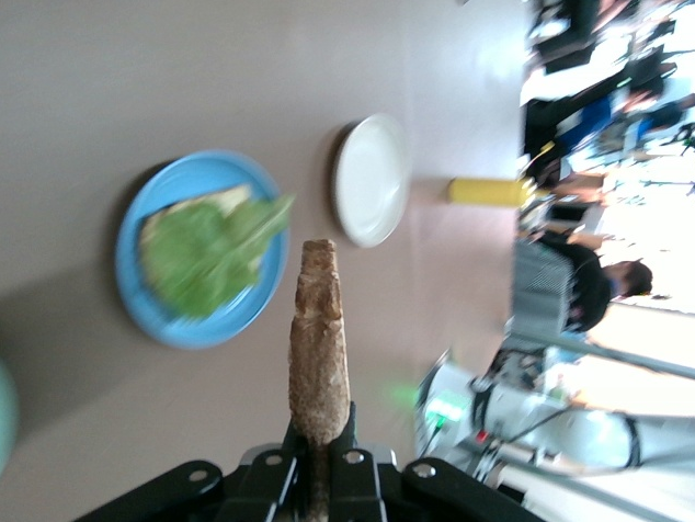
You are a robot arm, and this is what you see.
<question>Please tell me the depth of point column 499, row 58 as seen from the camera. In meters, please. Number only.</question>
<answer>1.15</answer>
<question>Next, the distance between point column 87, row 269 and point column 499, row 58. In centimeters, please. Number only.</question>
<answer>116</answer>
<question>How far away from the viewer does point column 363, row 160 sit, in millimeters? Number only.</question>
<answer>677</answer>
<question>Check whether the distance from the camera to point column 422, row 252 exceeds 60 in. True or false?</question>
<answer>False</answer>
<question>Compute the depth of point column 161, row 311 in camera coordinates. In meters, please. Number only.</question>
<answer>0.42</answer>
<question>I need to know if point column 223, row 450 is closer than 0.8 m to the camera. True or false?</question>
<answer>True</answer>
